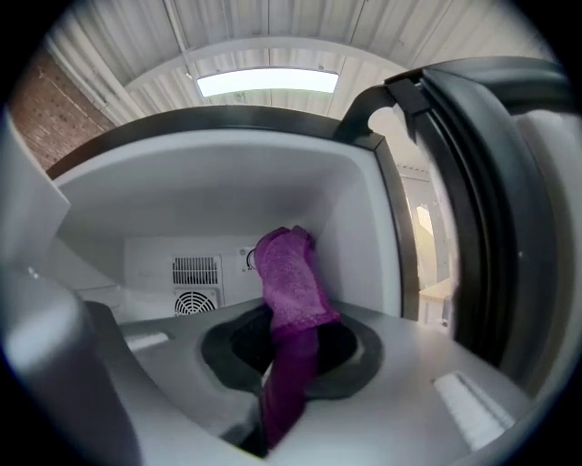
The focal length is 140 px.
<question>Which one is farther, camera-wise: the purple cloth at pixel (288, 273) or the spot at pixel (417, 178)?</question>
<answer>The spot at pixel (417, 178)</answer>
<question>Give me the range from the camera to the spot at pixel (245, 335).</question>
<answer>Around 6.2 cm</answer>
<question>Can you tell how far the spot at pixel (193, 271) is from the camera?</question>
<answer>Around 18.5 cm</answer>
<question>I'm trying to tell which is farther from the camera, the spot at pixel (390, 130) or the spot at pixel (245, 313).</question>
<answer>The spot at pixel (390, 130)</answer>
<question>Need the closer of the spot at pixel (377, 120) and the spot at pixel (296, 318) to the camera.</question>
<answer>The spot at pixel (296, 318)</answer>
